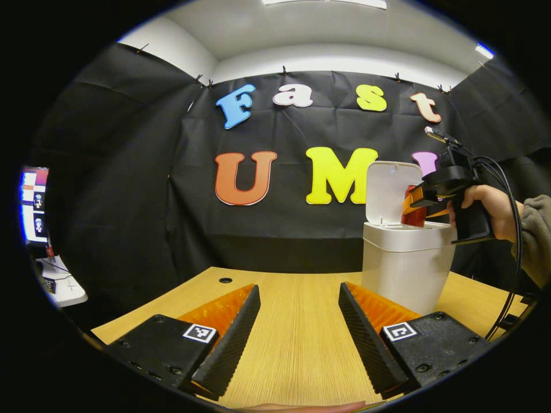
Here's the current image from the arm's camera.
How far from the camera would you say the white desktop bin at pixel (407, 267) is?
I'd estimate 237mm.
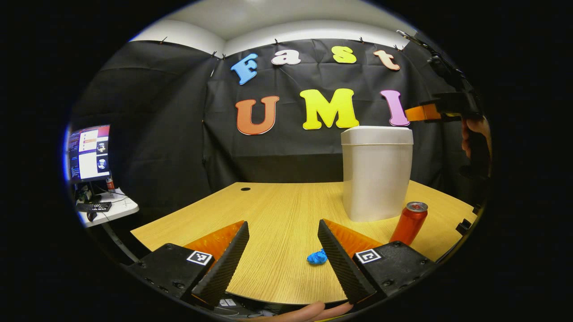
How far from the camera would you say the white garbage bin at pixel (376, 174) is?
I'd estimate 282mm.
